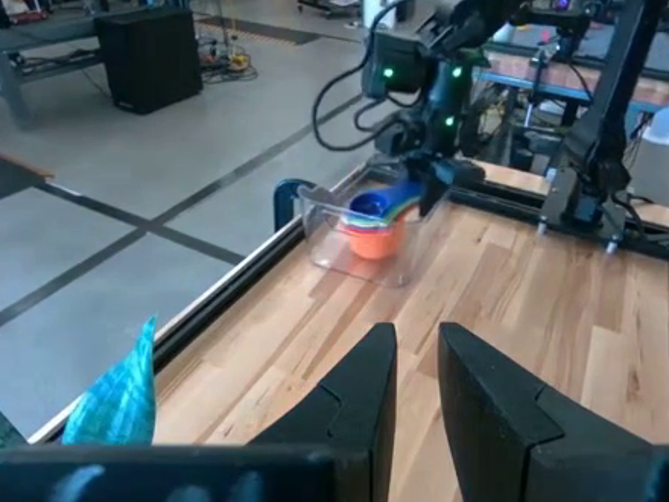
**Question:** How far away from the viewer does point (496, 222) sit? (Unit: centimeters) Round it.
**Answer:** Roughly 77 cm from the viewpoint.

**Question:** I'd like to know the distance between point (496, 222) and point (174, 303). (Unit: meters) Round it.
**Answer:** approx 1.46 m

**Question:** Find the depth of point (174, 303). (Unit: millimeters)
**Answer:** Close to 1927 mm.

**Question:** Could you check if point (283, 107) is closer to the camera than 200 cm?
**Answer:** no

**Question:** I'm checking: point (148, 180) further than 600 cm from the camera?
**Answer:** no

